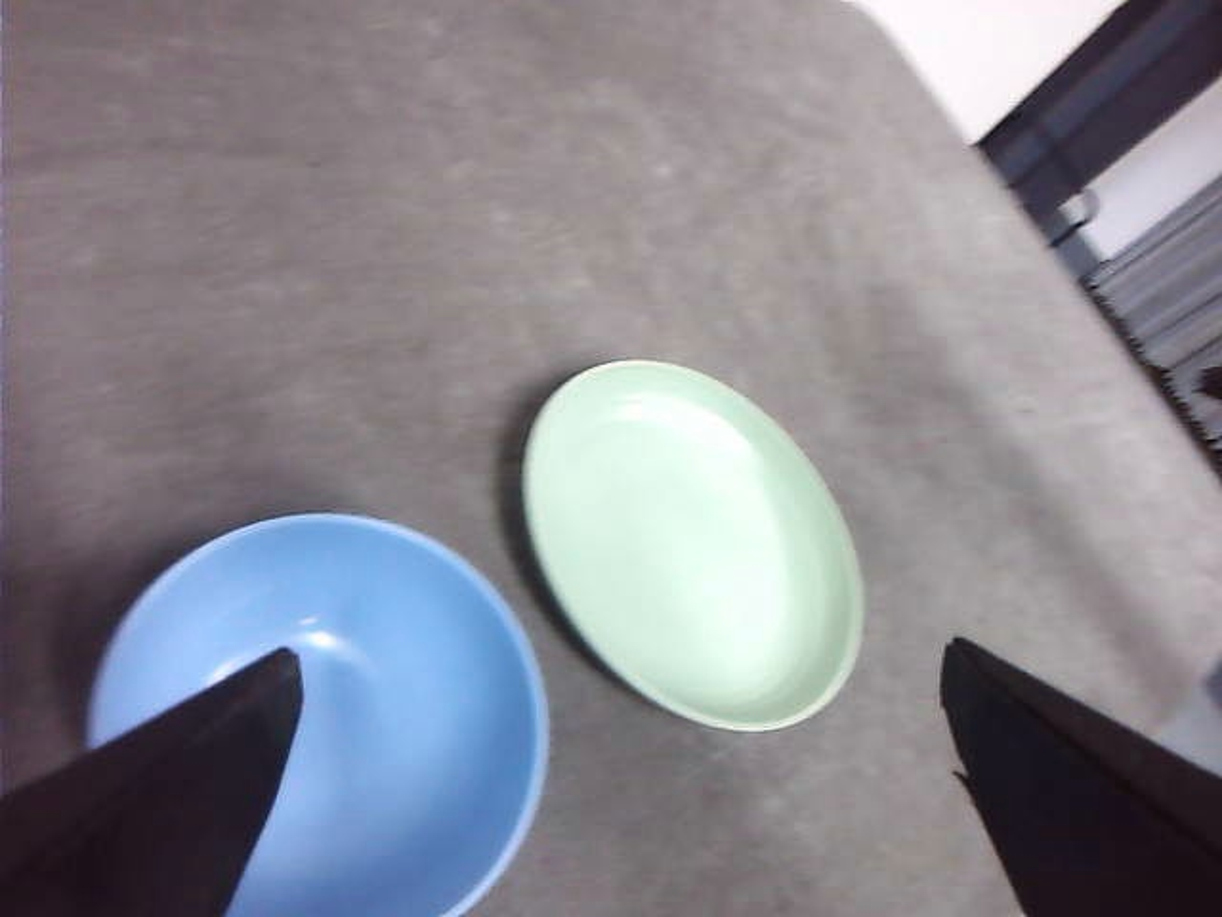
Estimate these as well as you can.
the plate width, estimated:
7.9 in.
estimated depth of the bowl:
12.7 in.
the bowl located at (365, 709) to the plate located at (692, 545) dist:
7.6 in.
